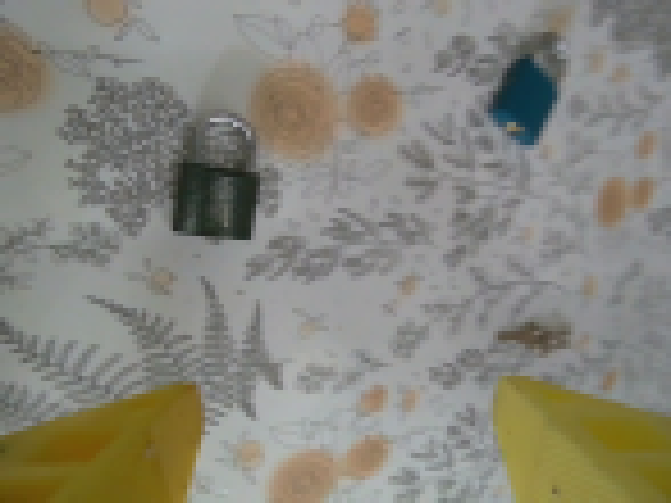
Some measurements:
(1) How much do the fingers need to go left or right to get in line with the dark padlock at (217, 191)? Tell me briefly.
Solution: I'd say 2.0 inches to the left.
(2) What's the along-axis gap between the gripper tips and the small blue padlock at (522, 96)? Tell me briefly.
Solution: It's 6.8 inches.
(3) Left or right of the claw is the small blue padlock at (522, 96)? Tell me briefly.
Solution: Pretty sure it's right.
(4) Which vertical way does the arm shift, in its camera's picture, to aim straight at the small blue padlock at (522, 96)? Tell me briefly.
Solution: Nudge it up.
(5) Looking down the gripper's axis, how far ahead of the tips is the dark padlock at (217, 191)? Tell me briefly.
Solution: 3.4 inches forward.
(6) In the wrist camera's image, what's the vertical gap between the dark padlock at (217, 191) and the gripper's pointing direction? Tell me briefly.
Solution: Moving 0.9 inches up aligns it.
